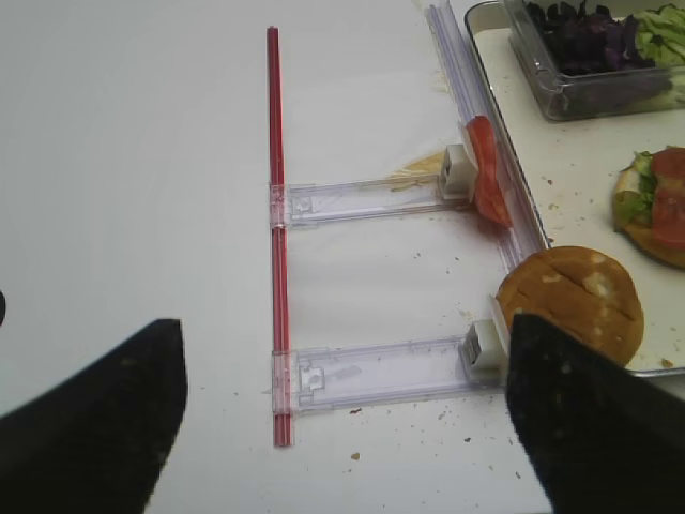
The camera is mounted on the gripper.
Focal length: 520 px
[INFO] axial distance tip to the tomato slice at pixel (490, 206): 237 mm
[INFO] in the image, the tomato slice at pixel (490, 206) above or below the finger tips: Above
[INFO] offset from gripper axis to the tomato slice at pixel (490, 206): Right 102 mm, down 45 mm
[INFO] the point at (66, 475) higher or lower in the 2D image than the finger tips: Lower
